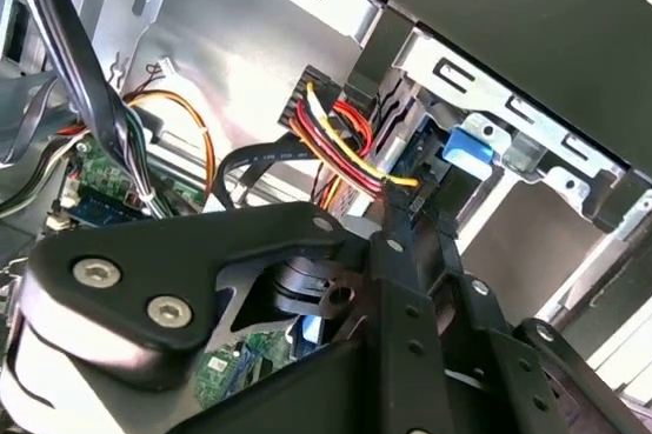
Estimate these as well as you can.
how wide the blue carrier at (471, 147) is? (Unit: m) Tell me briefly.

The breadth of the blue carrier at (471, 147) is about 0.016 metres.

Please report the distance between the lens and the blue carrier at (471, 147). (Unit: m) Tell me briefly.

The distance from the camera to the blue carrier at (471, 147) is 0.155 metres.

